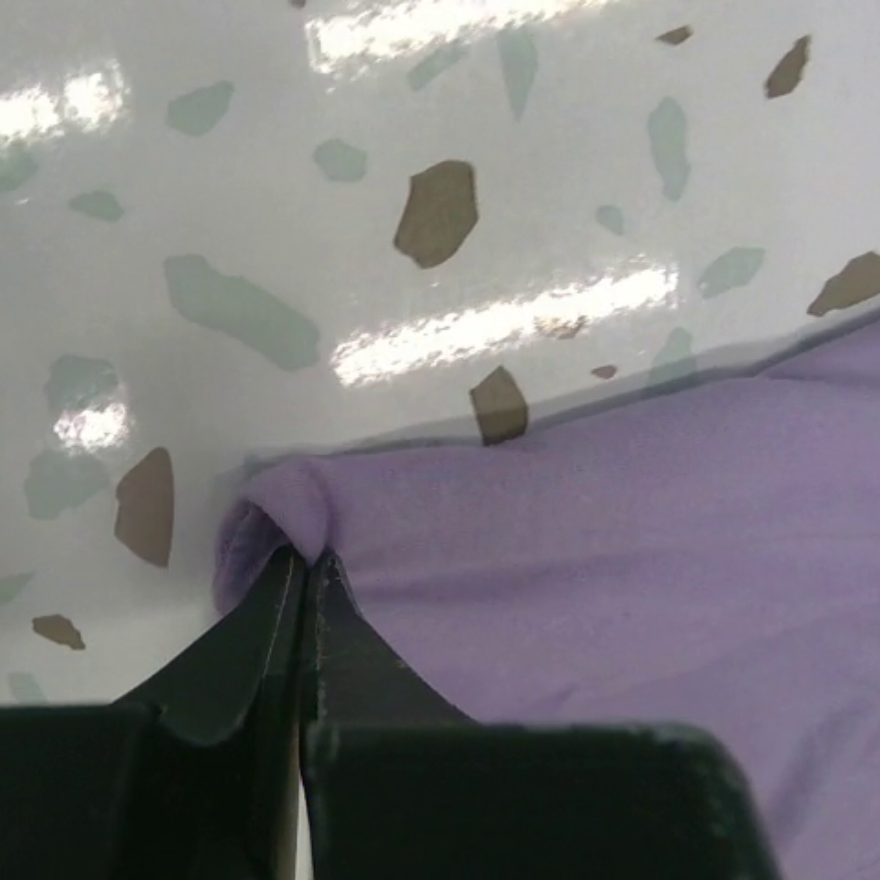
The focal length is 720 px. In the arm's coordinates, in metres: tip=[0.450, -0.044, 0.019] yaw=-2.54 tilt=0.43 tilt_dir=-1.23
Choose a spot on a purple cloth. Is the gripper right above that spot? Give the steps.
Purple cloth: at (699, 554)
Spot straight below the gripper: (305, 549)
Offset right in the picture ≈ 0.089 m
Offset up in the picture ≈ -0.005 m
Picture right, in the arm's axes = (cos(yaw), sin(yaw)) = (cos(-2.54), sin(-2.54)) = (-0.824, -0.566)
Picture up, in the arm's axes = (-sin(yaw), cos(yaw)) = (0.566, -0.824)
Move = offset right × picture right + offset up × picture up = 0.089 × (-0.824, -0.566) + (-0.005) × (0.566, -0.824) = (-0.076, -0.046) m
New position = tip + move = (0.450, -0.044) + (-0.076, -0.046) = (0.374, -0.090) m
Distance to move = √((-0.076)² + (-0.046)²) = 0.089 m
Lined up (within 0.02 m)? 0.089 ≥ 0.02, so no
